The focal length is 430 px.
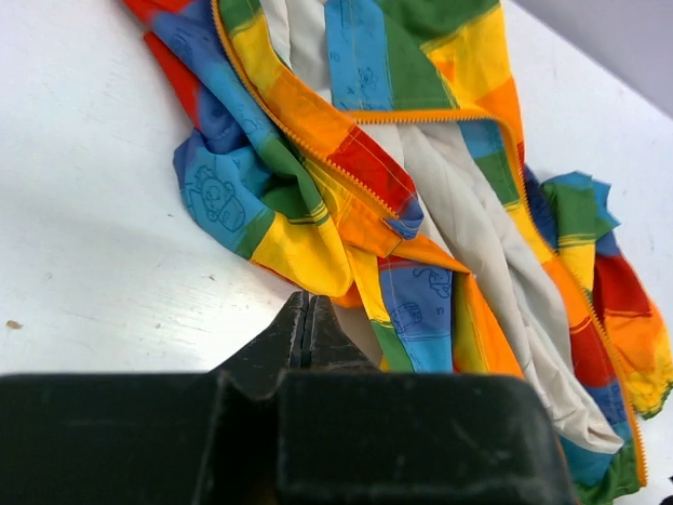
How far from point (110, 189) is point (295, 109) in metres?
0.122

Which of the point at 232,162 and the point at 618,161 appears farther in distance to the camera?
the point at 618,161

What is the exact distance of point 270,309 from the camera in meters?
0.278

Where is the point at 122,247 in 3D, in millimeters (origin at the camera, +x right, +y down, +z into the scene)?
(-126, -3, 247)

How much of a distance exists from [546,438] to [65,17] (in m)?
0.343

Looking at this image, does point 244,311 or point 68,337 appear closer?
point 68,337

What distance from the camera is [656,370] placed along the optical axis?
40.7cm

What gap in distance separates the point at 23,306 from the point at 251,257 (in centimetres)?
12.5

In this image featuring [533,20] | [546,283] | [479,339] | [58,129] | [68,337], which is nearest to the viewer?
[68,337]

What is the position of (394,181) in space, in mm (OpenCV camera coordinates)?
(37, -45, 269)

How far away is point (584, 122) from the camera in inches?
20.04

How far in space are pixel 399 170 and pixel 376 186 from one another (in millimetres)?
18

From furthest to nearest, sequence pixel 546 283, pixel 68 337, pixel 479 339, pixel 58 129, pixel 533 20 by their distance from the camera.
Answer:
pixel 533 20 > pixel 546 283 > pixel 479 339 > pixel 58 129 > pixel 68 337

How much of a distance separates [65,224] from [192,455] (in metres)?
0.249

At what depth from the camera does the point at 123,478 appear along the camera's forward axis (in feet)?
0.095

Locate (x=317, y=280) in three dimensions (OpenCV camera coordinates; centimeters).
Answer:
(-1.2, 1.7, 26.3)

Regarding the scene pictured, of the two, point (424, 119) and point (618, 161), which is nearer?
point (424, 119)

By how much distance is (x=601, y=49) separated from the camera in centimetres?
54.6

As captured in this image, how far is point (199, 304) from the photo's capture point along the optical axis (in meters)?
0.258

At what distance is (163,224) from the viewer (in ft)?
0.855

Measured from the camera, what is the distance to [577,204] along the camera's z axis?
15.05 inches

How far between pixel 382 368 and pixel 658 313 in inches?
12.23

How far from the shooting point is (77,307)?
0.749 ft
